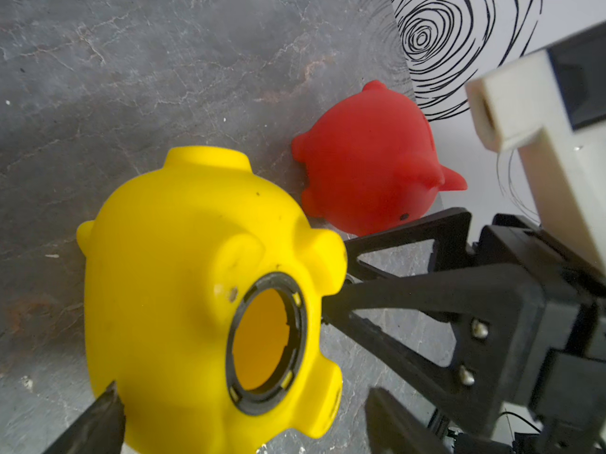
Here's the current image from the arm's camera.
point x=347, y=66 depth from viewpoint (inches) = 17
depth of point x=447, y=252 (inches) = 8
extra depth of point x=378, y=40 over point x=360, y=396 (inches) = 8
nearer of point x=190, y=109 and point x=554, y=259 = point x=554, y=259
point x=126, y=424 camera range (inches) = 3
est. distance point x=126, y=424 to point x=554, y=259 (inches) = 7
